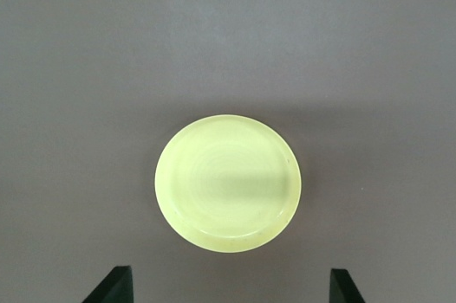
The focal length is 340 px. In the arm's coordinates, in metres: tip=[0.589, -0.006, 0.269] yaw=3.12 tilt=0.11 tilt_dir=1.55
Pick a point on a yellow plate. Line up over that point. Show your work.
Yellow plate: at (228, 173)
Where the gripper would land: (245, 152)
Offset right in the image ≈ -0.022 m
Offset up in the image ≈ -0.028 m
Image right, in the arm's axes = (cos(yaw), sin(yaw)) = (cos(3.12), sin(3.12)) = (-1.000, 0.022)
Image up, in the arm's axes = (-sin(yaw), cos(yaw)) = (-0.022, -1.000)
Move = offset right · image right + offset up · image up = -0.022 · (-1.000, 0.022) + (-0.028) · (-0.022, -1.000) = (0.023, 0.028) m
Goal = tip + move = (0.589, -0.006) + (0.023, 0.028) = (0.612, 0.022) m
Length of the move = √(0.023² + 0.028²) = 0.036 m
Lined up to begin with (within 0.02 m)? 0.036 ≥ 0.02, so no
